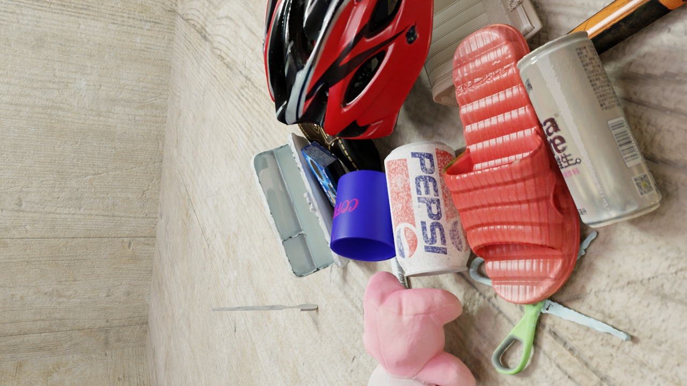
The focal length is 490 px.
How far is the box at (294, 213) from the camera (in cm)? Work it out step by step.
Edge pixels: (291, 133), (339, 266)
Real span across the view ≈ 20.7 cm
Span in pixels = sqrt((339 - 291)^2 + (266 - 133)^2) = 141 px
Depth = focal length * real span / span in pixels = 490 * 20.7 / 141 = 71.9 cm
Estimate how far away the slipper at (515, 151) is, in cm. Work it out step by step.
Edge pixels: (466, 36), (544, 300)
Real span across the view ≈ 23.7 cm
Span in pixels = sqrt((544 - 466)^2 + (300 - 36)^2) = 275 px
Depth = focal length * real span / span in pixels = 490 * 23.7 / 275 = 42.2 cm
